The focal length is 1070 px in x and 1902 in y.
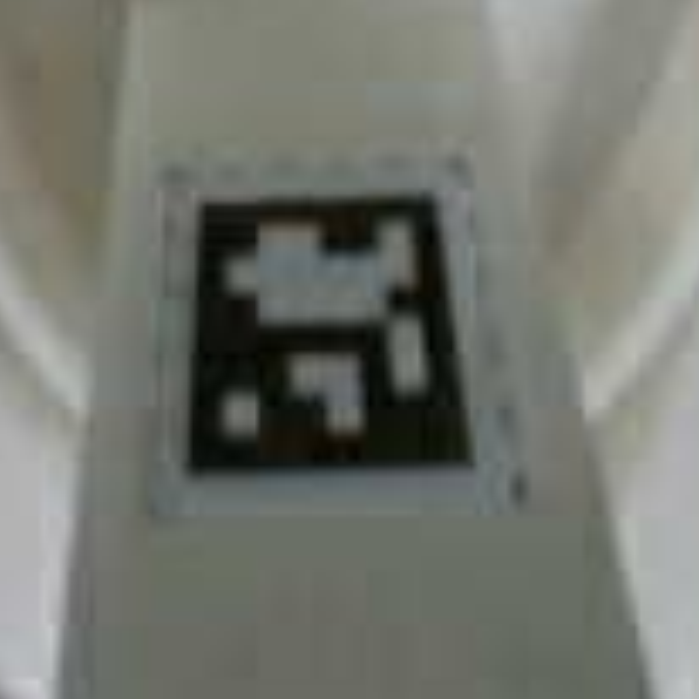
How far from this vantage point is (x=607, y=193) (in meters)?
0.13

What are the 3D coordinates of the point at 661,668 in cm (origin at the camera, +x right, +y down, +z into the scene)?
(3.4, 2.0, 12.2)

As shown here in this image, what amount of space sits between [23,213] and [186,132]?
0.04 metres

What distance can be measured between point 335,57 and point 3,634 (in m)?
0.06

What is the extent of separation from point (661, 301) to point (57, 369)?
0.07 m

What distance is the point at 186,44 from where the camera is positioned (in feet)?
0.32

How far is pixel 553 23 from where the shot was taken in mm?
130

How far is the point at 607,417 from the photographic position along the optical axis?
125 millimetres

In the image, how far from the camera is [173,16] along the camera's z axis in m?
0.10

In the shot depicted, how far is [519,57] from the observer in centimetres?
13.1

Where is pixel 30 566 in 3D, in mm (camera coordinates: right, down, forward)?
(-37, 14, 121)

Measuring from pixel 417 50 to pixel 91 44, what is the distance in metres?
0.05

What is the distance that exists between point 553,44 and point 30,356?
6.5cm

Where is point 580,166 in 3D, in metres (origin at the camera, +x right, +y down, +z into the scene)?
(0.028, -0.012, 0.131)

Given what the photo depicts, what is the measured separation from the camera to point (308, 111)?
9.2 cm

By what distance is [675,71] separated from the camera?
0.12 m

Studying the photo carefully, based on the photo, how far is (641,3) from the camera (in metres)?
0.13
